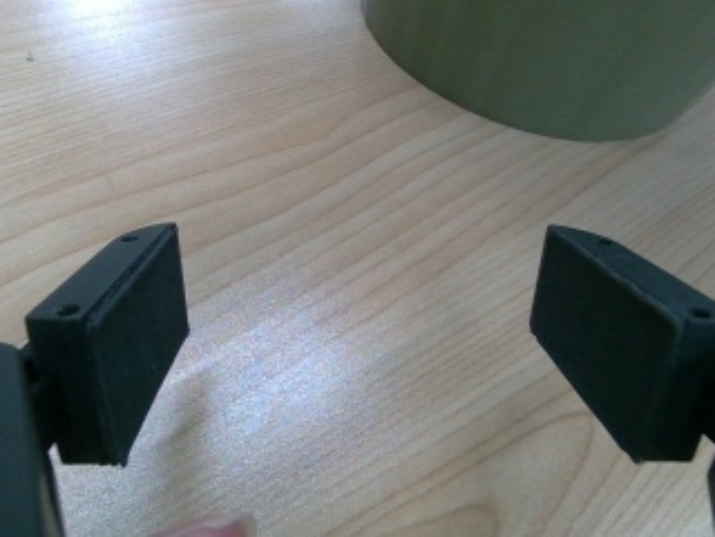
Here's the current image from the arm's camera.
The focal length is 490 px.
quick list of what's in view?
black gripper fingers, wood-grain surface, rounded green object, bit of something pinkish at the bottom edge
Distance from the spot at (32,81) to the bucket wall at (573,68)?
192 mm
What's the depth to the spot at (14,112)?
160 mm
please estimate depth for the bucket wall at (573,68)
171 mm
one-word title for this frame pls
Gripper
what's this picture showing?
A wrist-camera view of two open black gripper fingers over a light wood-grain surface, with the base of a rounded green object at the top right.
